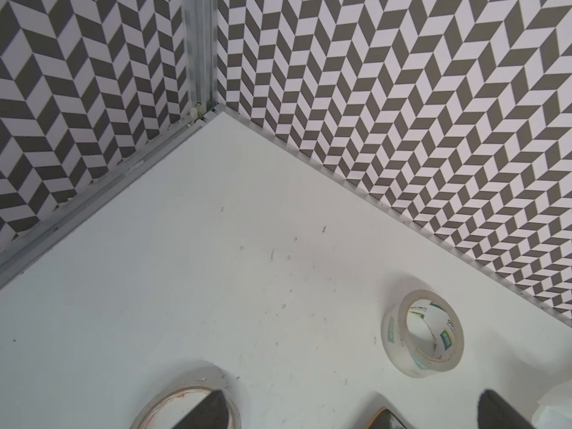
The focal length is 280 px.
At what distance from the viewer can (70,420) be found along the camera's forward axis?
27.8 cm

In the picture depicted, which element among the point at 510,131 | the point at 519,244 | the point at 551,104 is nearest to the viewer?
the point at 551,104

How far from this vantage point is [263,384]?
0.311m

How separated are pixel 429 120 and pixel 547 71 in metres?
0.139

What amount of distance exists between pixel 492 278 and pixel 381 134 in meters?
0.347

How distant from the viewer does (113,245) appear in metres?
0.374

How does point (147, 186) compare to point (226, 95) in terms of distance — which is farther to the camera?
point (226, 95)

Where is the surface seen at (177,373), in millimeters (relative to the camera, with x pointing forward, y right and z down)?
(307, -109, 157)

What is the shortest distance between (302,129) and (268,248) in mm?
211

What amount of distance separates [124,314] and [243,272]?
0.424ft

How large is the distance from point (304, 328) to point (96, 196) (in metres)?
0.317

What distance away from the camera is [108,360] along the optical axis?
30.7cm

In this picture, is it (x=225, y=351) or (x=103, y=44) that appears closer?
(x=225, y=351)

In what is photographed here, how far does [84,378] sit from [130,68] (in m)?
0.329

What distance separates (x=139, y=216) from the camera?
0.400m

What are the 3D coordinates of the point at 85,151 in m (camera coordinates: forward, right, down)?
(0.415, -0.236, -0.067)

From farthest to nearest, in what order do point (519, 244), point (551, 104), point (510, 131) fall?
1. point (519, 244)
2. point (510, 131)
3. point (551, 104)

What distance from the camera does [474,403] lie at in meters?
0.330

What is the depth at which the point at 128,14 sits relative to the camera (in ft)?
1.235

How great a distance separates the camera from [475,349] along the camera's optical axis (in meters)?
0.378

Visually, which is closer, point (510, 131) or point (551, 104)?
point (551, 104)

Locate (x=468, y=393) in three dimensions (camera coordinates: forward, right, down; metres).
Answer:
(0.337, 0.259, 0.240)

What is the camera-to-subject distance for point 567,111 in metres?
0.291
